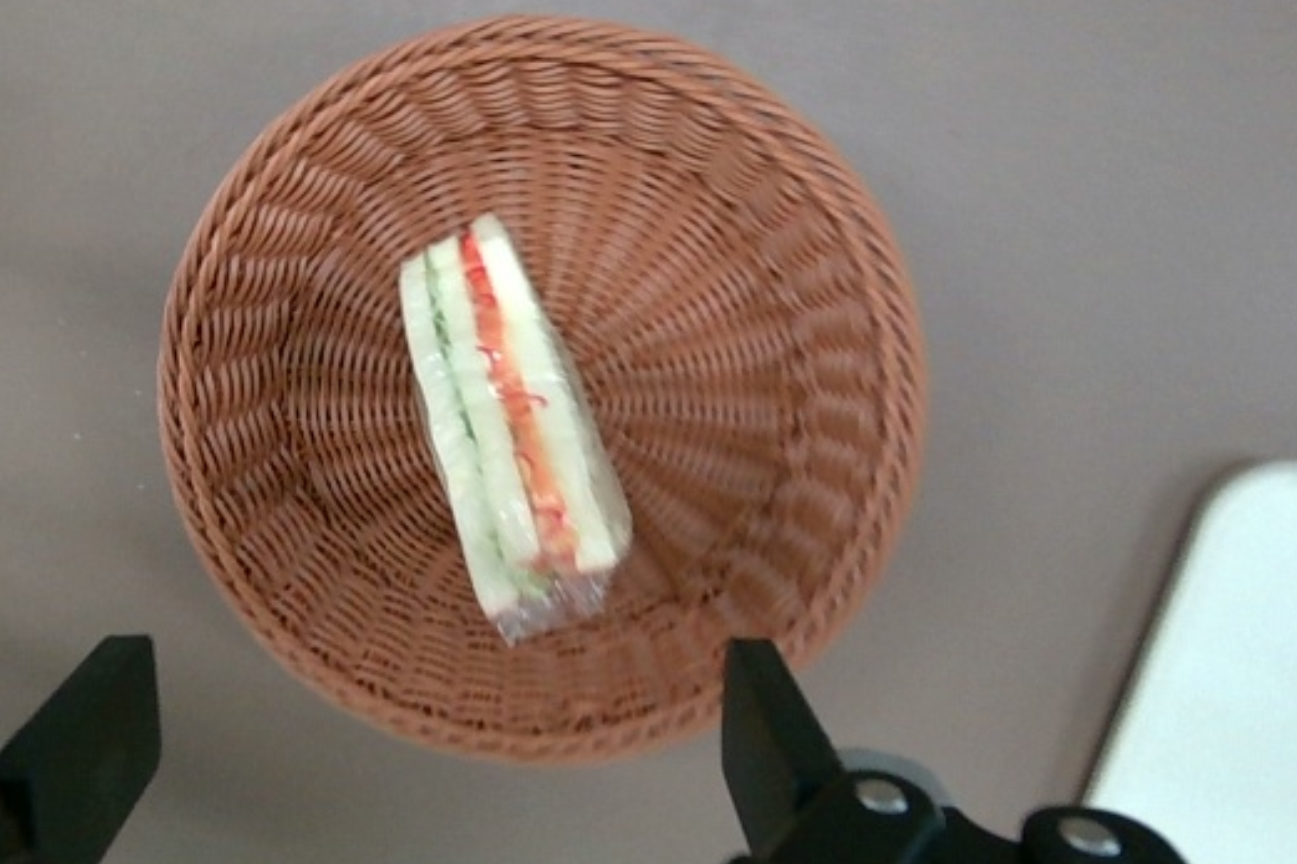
narrower than 0.03 m, the sandwich at (521, 461)?
a: No
b: Yes
Answer:
a: No
Say the depth of the sandwich at (521, 461).
a: 0.32 m
b: 0.52 m
Answer:
a: 0.32 m
